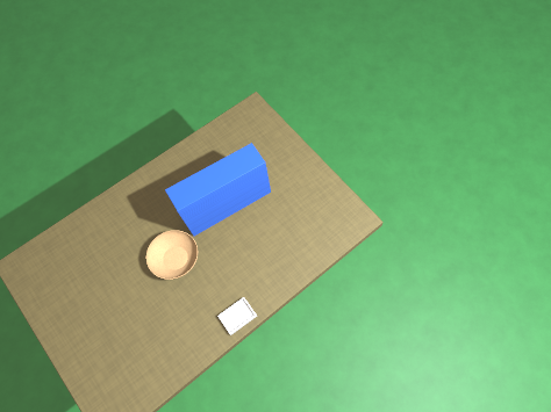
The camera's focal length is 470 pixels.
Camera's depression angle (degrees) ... 66
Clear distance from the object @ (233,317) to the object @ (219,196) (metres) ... 0.19
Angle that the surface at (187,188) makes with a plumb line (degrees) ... 90
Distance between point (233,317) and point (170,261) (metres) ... 0.20
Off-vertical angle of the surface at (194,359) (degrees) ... 90
